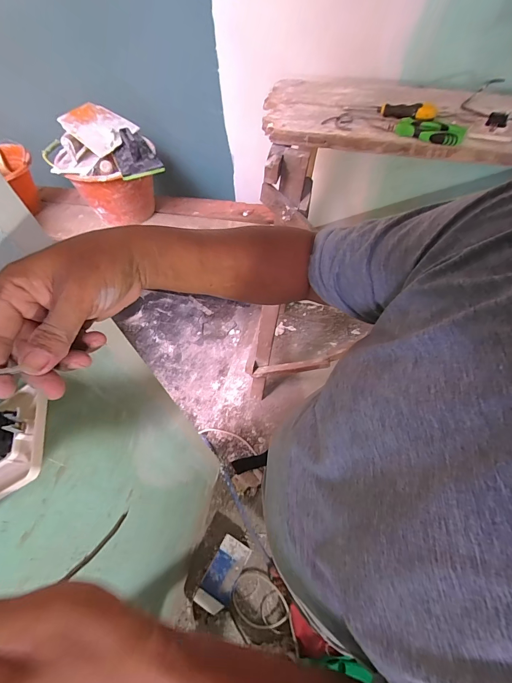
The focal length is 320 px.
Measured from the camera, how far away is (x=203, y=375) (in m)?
1.772

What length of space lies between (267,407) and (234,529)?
510 mm

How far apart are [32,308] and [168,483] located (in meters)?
0.654

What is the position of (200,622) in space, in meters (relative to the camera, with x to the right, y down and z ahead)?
(-0.184, 0.939, 1.079)

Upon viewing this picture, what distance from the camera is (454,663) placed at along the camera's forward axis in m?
0.167

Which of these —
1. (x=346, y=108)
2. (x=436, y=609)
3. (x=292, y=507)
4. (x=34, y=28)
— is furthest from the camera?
(x=34, y=28)

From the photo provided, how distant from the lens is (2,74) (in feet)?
4.547

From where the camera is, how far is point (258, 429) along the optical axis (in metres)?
1.471

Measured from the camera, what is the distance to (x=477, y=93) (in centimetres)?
71.7

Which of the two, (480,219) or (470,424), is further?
(480,219)

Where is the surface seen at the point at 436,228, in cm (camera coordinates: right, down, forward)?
(15.1, -9.5, 27.1)

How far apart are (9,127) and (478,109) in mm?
2025

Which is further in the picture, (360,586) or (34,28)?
(34,28)

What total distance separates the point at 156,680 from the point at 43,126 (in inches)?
86.29

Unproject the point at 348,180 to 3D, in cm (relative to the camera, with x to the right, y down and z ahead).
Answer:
(32.2, -55.7, 112.0)

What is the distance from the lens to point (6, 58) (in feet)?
4.267

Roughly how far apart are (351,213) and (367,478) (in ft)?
3.908

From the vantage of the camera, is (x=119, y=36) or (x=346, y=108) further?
(x=119, y=36)

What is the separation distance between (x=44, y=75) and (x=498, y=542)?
2001 mm

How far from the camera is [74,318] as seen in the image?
23.4 centimetres

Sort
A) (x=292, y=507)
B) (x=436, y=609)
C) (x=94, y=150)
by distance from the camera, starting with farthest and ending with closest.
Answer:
(x=94, y=150)
(x=292, y=507)
(x=436, y=609)

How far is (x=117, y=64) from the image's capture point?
49.07 inches

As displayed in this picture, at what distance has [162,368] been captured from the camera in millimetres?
1790
